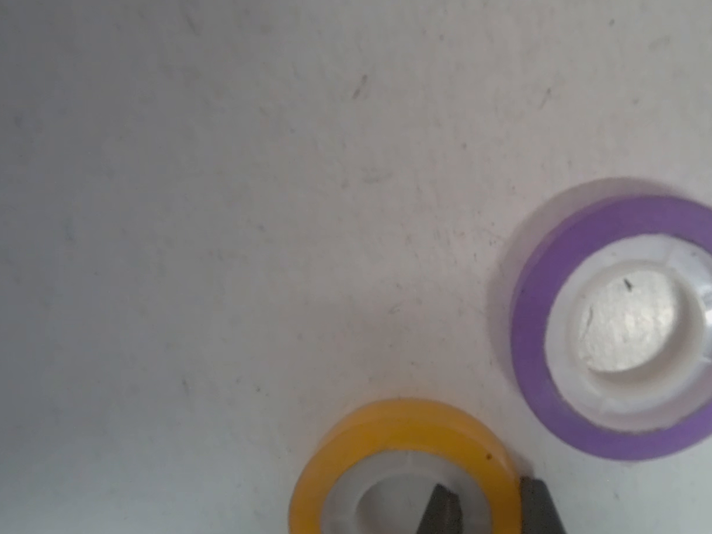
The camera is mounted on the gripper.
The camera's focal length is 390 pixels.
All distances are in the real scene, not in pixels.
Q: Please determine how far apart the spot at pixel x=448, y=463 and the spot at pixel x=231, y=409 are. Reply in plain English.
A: 5.1 cm
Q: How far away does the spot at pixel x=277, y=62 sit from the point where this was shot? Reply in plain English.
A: The depth is 7.9 cm.
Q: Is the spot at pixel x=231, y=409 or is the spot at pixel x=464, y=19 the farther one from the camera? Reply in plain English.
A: The spot at pixel x=231, y=409 is deeper.
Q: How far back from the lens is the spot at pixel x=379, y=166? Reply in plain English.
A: The depth is 7.8 cm.
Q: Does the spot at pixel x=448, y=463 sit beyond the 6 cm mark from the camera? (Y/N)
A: Y
